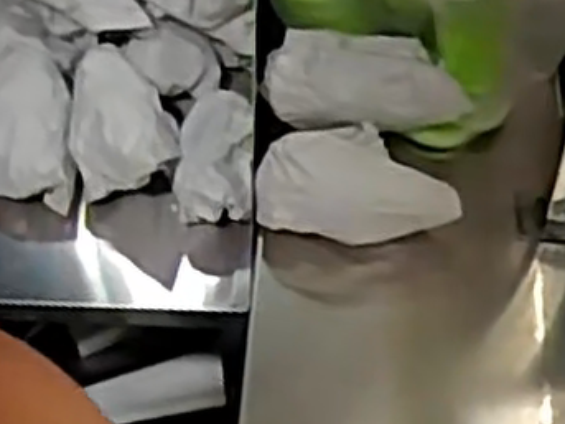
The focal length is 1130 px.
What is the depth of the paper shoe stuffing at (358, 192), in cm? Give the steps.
Edges: (256, 220), (459, 197)
True size ~ 14.9 cm
Size in pixels = sqrt((459 - 256)**2 + (220 - 197)**2) = 204 px
Distance from the camera = focal length * true size / size in pixels = 1130 * 14.9 / 204 = 82.5 cm
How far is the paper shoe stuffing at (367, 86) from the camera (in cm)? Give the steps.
Edges: (262, 90), (467, 95)
True size ~ 15.7 cm
Size in pixels = sqrt((467 - 262)**2 + (95 - 90)**2) = 205 px
Distance from the camera = focal length * true size / size in pixels = 1130 * 15.7 / 205 = 86.5 cm
